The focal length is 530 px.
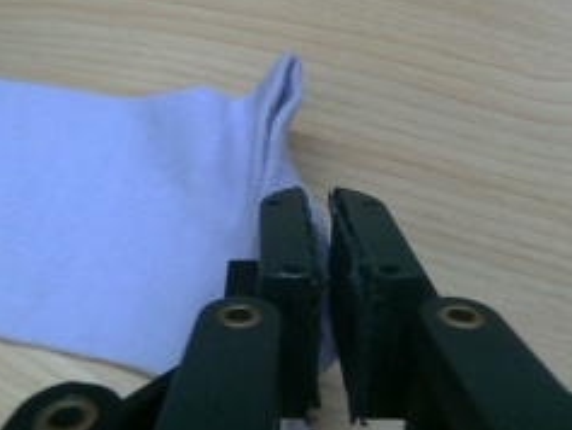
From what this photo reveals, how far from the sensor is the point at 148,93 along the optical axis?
6.79 inches

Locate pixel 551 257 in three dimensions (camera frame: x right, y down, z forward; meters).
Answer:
(0.072, 0.011, 0.145)

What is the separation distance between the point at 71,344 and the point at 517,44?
0.560 ft

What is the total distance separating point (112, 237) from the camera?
0.147 meters

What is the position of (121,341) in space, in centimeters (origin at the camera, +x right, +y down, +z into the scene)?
(-4.2, 3.2, 13.3)

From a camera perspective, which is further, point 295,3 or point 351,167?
point 295,3

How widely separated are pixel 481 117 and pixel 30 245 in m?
0.141

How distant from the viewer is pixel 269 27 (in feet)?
0.612

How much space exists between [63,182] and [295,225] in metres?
0.099

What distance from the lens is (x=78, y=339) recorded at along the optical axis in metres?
0.133

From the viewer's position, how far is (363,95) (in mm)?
172

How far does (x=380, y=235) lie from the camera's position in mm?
85

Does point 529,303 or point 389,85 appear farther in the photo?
point 389,85

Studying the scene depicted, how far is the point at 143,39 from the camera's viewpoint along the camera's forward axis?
7.23 inches

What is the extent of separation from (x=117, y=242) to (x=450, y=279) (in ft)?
0.302

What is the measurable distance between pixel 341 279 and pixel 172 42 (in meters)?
0.130

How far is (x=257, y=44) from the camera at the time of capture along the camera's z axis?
0.599ft

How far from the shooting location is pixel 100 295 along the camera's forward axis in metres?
0.139

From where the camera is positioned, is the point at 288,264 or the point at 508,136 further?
the point at 508,136

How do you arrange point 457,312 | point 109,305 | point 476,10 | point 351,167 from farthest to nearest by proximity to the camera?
point 476,10 → point 351,167 → point 109,305 → point 457,312

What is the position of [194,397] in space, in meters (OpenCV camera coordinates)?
(-0.010, 0.019, 0.055)

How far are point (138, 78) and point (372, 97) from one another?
0.259ft

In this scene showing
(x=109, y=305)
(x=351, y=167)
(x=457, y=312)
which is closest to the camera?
(x=457, y=312)
